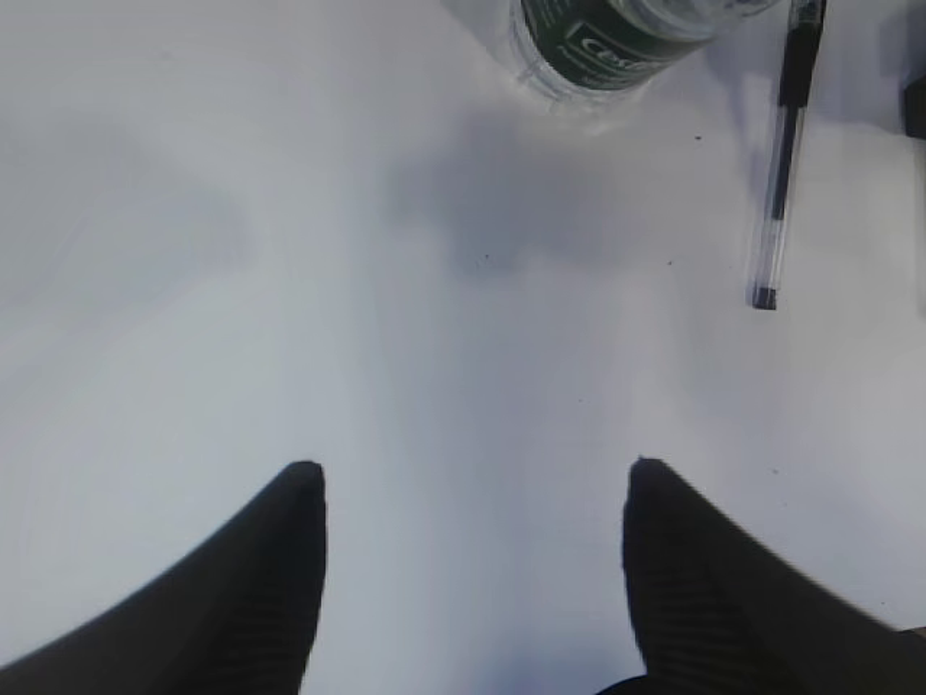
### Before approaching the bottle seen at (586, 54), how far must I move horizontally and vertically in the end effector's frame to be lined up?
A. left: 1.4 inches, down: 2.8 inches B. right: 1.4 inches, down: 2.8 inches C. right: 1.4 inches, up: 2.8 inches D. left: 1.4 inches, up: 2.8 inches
C

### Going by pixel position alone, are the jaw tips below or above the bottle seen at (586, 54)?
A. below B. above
A

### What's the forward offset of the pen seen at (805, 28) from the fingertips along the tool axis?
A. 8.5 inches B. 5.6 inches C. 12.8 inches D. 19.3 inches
A

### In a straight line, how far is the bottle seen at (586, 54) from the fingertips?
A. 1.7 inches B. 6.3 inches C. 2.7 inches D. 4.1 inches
B

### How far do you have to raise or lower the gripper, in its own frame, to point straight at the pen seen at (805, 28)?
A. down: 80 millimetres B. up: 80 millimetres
B

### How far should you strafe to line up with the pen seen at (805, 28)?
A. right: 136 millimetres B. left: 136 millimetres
A

